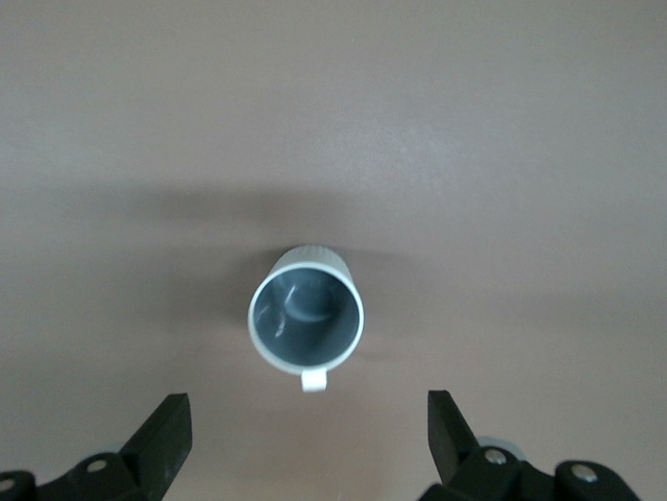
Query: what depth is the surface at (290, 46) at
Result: About 33.8 cm
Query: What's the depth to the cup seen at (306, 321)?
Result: About 37.6 cm
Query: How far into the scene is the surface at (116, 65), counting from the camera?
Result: About 33.9 cm
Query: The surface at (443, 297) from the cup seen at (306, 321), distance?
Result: About 13.1 cm
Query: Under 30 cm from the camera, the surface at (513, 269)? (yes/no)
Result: No
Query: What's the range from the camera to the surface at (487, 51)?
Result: About 34.1 cm
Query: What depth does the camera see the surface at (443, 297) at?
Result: About 38.2 cm
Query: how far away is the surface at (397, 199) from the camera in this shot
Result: About 36.4 cm
